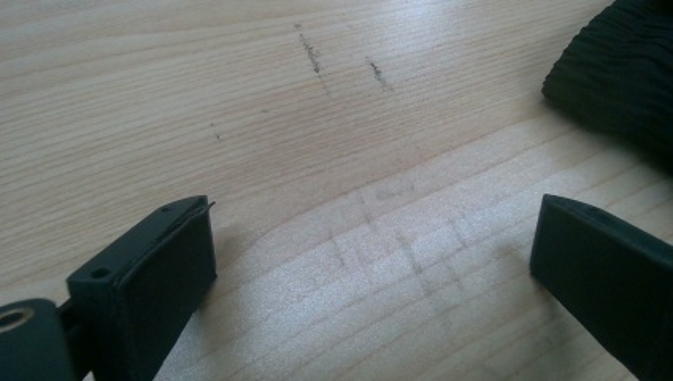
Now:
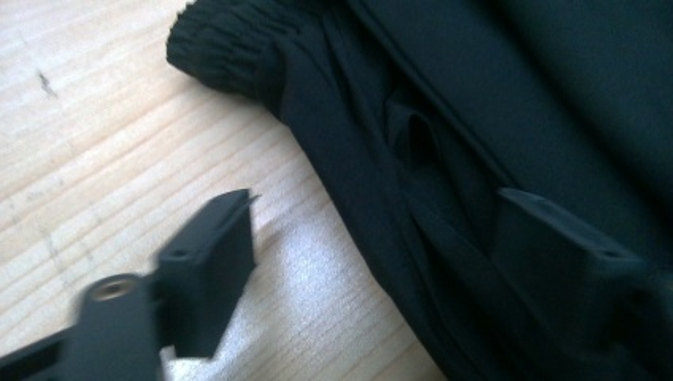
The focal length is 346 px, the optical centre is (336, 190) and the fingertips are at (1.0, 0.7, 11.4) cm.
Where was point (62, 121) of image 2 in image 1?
[402, 117]
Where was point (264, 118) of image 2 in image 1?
[643, 167]
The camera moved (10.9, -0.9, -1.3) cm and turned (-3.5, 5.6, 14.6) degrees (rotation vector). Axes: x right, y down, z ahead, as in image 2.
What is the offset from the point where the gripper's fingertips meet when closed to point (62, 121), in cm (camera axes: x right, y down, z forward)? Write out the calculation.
Same point in image 1: (402, 117)
Lens distortion: small
Without the rotation = (402, 117) rotated by (3.5, -5.6, -14.6) degrees = (345, 86)
Shift in x = 345 - 62 = 283 px
Pixels from centre = 345 - 336 = 9 px
Depth = (focal length × move right - pixels from centre × move ahead) / shift = (346 × 10.9 - 9 × (-1.3)) / 283 = (3771.4 - (-11.7)) / 283 = 3783.1 / 283 = 13.4 cm
Right of the camera ≈ -10.8 cm
Down from the camera ≈ -2.7 cm
Offset = (right, down, depth) - fingertips = (-10.8, -2.7, 13.4) - (1.0, 0.7, 11.4) = (-11.8, -3.4, 2.0) cm
Between the fingers? no
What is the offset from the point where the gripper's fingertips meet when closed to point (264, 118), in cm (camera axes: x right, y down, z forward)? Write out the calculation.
Same point in image 1: (643, 167)
Lens distortion: small
Without the rotation = (643, 167) rotated by (3.5, -5.6, -14.6) degrees = (574, 80)
Shift in x = 574 - 264 = 310 px
Pixels from centre = 574 - 336 = 238 px
Depth = (focal length × move right - pixels from centre × move ahead) / shift = (346 × 10.9 - 238 × (-1.3)) / 310 = (3771.4 - (-309.4)) / 310 = 4080.8 / 310 = 13.2 cm
Right of the camera = (x - centre x) × depth / focal length = (264 - 336) × 13.2 / 346 = -2.7 cm
Down from the camera = (y - centre y) × depth / focal length = (118 - 190) × 13.2 / 346 = -2.7 cm
Offset = (right, down, depth) - fingertips = (-2.7, -2.7, 13.2) - (1.0, 0.7, 11.4) = (-3.7, -3.4, 1.8) cm
Between the fingers? no
